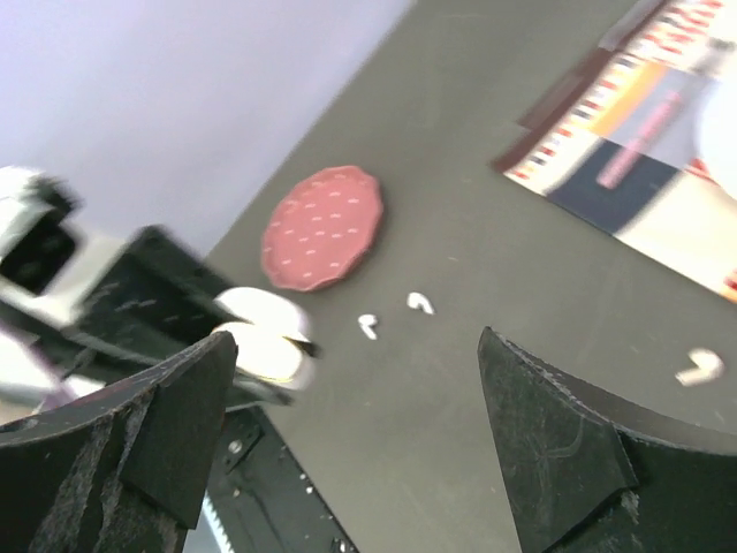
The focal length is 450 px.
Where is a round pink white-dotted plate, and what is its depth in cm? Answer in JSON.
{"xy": [320, 230], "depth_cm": 63.2}
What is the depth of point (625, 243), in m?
0.414
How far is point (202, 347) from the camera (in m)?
0.123
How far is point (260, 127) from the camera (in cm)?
77.6
